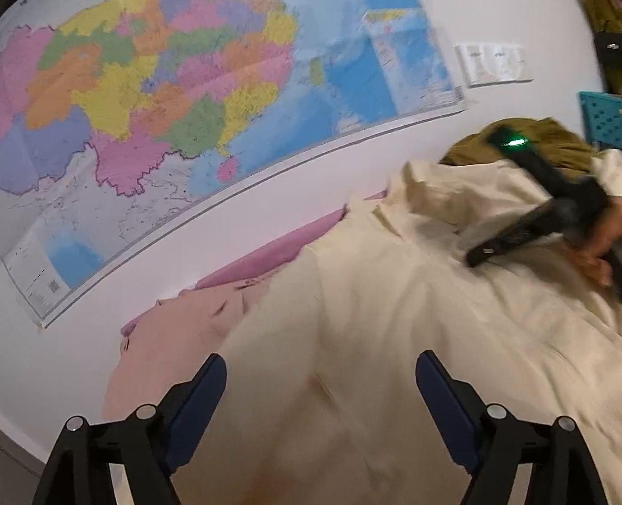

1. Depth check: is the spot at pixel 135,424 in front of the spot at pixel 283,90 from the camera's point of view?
yes
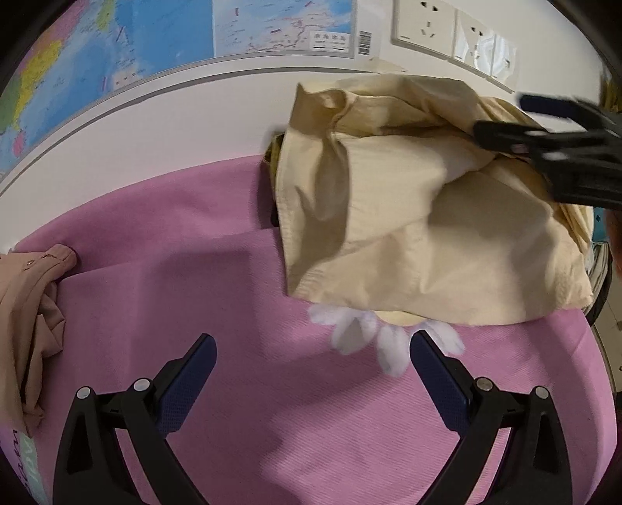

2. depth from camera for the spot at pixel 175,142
Looks like 7.4 in.
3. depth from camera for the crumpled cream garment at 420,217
Somewhere near 5.1 in.
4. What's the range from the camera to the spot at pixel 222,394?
Depth: 5.0 in.
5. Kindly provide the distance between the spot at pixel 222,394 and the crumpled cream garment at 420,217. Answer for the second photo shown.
~6.4 in
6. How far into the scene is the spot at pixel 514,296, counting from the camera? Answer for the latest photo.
5.6 in from the camera.
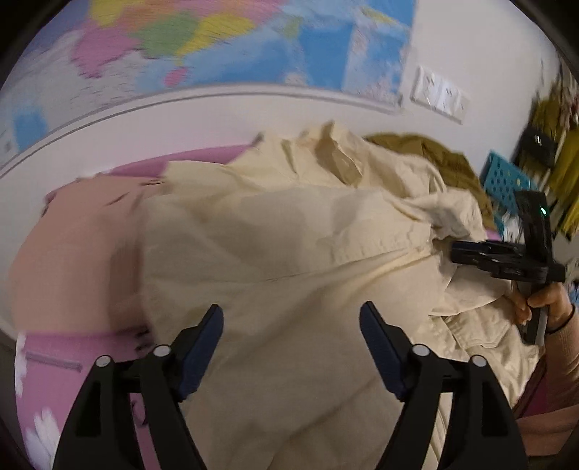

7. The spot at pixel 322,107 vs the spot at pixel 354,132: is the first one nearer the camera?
yes
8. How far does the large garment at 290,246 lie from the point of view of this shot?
7.7 in, roughly.
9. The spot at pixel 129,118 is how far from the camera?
It's roughly 9.2 in from the lens.
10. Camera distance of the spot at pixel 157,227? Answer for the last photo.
The spot at pixel 157,227 sits about 7.1 in away.
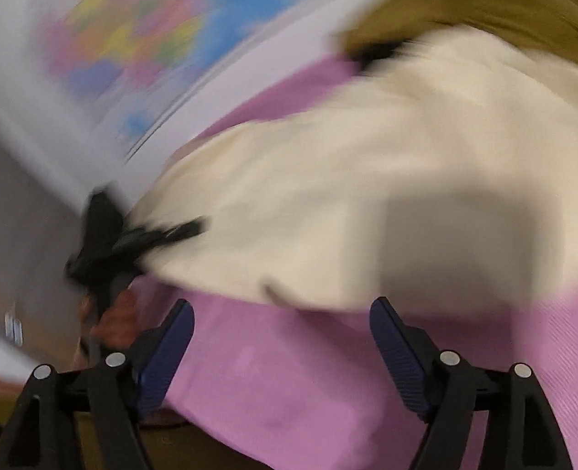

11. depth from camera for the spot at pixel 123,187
About 36.9 in from the camera.
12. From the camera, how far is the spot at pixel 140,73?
Close to 20.2 in.
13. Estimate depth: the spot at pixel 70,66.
Roughly 19.9 in.
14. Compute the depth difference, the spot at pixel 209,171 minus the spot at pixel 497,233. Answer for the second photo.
by 3.3 in
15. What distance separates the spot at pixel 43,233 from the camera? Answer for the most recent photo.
43.7 in or so.
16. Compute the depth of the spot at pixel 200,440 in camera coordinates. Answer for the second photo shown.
The spot at pixel 200,440 sits about 4.1 in away.
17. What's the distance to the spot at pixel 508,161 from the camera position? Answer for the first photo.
It's about 12.7 in away.
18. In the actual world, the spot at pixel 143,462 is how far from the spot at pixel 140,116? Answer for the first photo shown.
Straight line: 15.9 in.
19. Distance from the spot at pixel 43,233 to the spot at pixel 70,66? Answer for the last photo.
Just about 42.2 in.
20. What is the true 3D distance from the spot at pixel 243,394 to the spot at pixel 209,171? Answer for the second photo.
roughly 8.2 in
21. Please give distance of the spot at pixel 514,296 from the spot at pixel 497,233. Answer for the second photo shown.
Roughly 2.3 in.
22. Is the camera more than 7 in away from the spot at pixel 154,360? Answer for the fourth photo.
no
